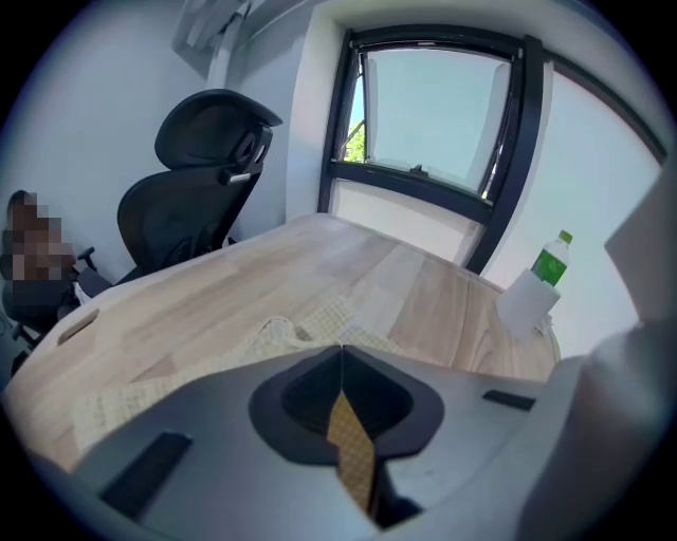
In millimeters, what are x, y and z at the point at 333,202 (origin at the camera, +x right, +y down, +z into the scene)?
(-31, -417, 952)

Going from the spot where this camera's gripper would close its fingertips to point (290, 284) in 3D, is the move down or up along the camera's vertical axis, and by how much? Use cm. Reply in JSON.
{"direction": "up", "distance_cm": 3.1}

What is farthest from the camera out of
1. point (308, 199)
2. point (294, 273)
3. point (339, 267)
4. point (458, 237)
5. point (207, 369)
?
point (308, 199)

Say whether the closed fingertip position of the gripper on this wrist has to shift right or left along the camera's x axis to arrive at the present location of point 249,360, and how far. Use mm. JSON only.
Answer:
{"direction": "left", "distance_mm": 95}

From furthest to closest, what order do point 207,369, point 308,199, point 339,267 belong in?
1. point 308,199
2. point 339,267
3. point 207,369

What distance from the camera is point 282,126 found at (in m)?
0.562

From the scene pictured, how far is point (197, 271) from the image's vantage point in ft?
0.692

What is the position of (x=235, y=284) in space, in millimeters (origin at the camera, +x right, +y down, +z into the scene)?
(-146, 22, 202)

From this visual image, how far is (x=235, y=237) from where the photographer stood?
1.323 meters

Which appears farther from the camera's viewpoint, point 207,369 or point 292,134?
point 292,134

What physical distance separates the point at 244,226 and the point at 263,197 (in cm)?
41.8

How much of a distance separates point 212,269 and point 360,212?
815 mm

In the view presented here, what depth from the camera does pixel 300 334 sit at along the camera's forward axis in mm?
160

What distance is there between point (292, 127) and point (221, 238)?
579mm

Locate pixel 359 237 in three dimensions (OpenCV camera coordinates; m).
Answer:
(0.052, -0.081, 0.397)

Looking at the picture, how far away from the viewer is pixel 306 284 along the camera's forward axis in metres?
0.226

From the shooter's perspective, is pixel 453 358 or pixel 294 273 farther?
pixel 294 273

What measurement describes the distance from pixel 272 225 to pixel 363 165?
60.2cm

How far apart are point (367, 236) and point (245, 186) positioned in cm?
46.8

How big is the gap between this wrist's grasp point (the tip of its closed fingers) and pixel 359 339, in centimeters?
6.1

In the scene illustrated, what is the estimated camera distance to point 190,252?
40.8cm

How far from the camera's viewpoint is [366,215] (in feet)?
2.860

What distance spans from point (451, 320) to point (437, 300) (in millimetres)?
42

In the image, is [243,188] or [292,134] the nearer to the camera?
[243,188]

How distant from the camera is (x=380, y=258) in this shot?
0.324 metres

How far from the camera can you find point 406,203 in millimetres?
717

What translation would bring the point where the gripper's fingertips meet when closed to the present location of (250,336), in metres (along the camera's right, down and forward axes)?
(-0.100, 0.017, 0.036)
